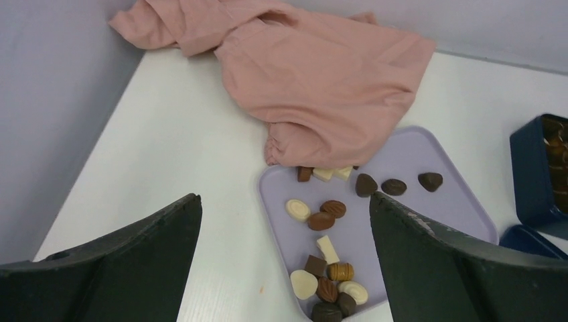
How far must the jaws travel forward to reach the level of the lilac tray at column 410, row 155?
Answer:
Approximately 22.2 centimetres
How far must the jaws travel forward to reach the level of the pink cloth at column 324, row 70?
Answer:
Approximately 33.0 centimetres
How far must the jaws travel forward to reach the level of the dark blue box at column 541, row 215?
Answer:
Approximately 11.5 centimetres
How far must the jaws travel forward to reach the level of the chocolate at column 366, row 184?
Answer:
Approximately 15.7 centimetres
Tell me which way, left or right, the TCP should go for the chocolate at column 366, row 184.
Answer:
Right
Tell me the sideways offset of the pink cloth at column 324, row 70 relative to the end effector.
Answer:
Right by 6.2 centimetres
